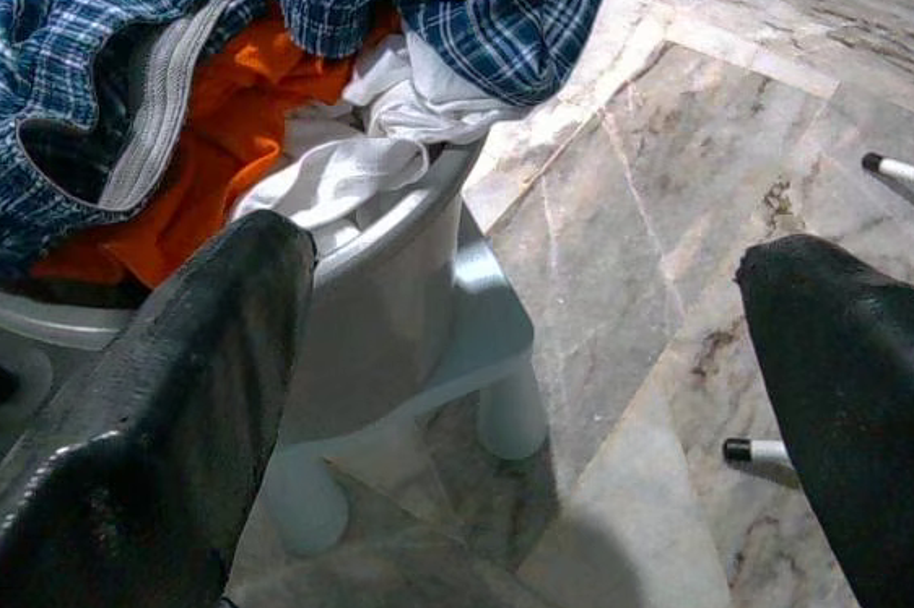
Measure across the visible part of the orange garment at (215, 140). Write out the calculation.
Real size ≈ 15.0 cm
Edges: (88, 281), (298, 48)
Size in the image = √((298 - 88)² + (281 - 48)²) = 314 px
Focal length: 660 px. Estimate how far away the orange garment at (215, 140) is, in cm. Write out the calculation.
Depth = focal length × real size / size in the image = 660 × 15.0 / 314 = 31.5 cm
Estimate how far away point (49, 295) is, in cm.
30.3
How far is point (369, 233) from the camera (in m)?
0.318
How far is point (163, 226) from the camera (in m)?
0.296
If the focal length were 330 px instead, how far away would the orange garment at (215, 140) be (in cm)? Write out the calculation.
Depth = focal length × real size / size in the image = 330 × 15.0 / 314 = 15.8 cm
